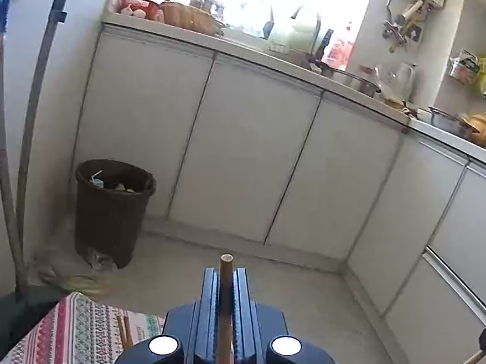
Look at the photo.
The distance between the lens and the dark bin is 95 centimetres.
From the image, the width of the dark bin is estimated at 21 centimetres.
